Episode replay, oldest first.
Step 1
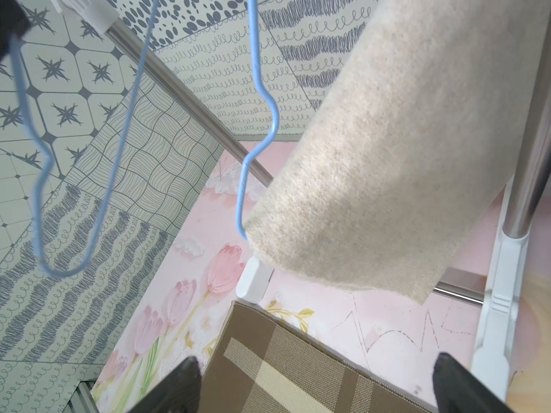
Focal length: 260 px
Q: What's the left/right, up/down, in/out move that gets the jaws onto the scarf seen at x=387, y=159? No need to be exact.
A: Right by 41 mm, up by 53 mm, forward by 86 mm.
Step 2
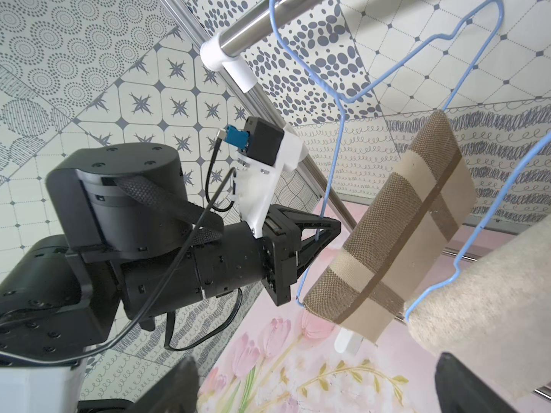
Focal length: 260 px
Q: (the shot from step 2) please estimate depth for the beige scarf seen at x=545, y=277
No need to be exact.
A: 201 mm.
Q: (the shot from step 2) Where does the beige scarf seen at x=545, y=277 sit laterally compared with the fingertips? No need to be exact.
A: Right by 181 mm.
